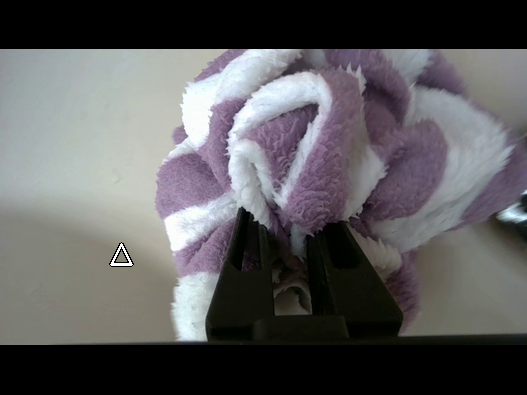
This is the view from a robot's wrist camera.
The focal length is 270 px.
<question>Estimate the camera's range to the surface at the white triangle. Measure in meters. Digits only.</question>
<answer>0.16</answer>
